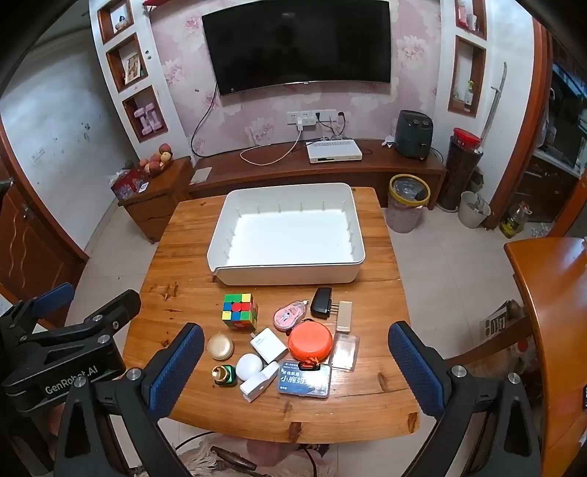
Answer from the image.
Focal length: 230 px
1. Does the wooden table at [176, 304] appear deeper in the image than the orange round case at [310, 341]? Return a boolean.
true
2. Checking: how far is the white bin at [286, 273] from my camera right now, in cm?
Roughly 42.6 cm.
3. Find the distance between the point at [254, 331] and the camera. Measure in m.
Its depth is about 0.423 m.
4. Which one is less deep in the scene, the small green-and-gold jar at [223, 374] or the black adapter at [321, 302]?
The small green-and-gold jar, it seems.
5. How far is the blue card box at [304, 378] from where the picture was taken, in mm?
The depth is 332 mm.
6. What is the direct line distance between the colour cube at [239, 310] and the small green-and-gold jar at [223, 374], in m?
About 0.121 m.
